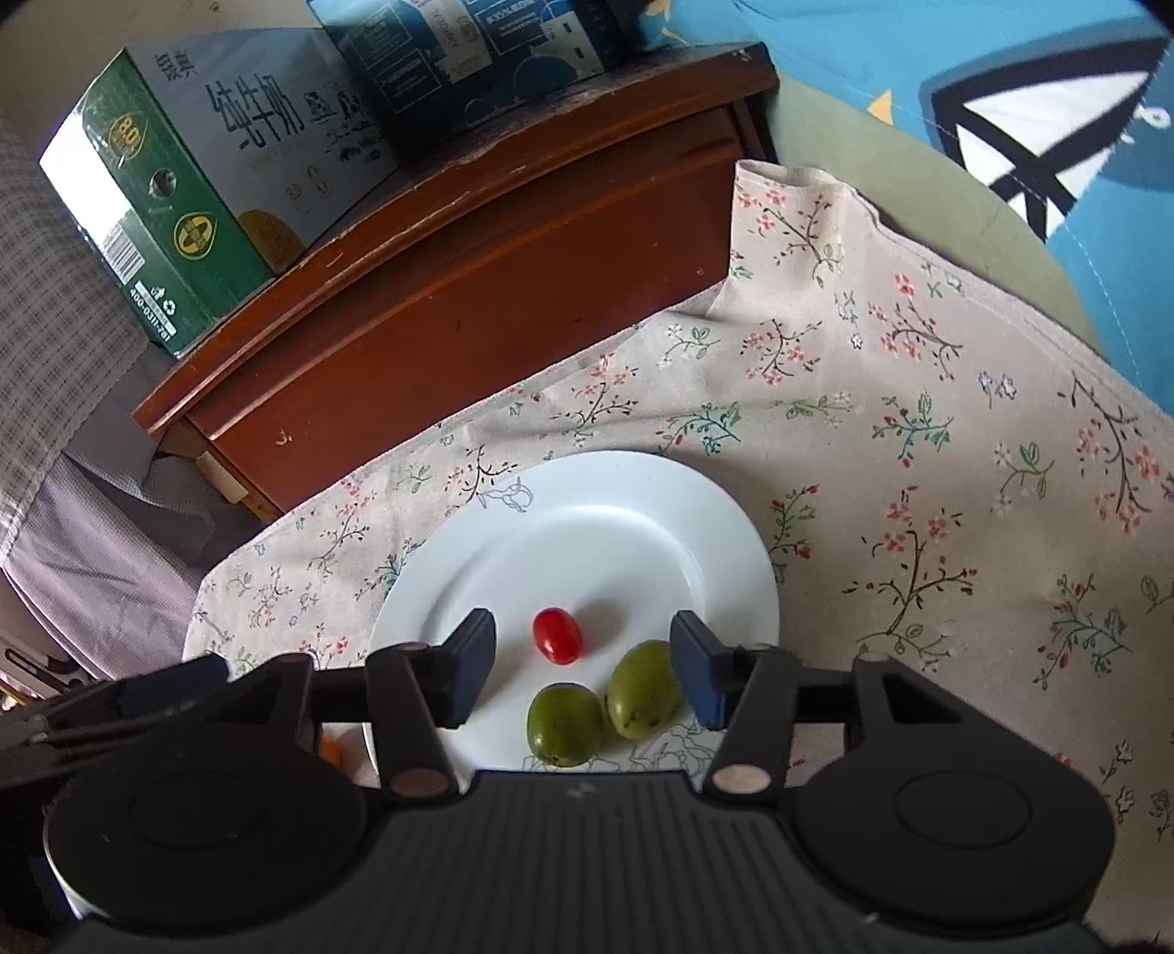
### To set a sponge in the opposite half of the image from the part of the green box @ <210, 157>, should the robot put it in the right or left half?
right

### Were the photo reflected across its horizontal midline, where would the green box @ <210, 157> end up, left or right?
left

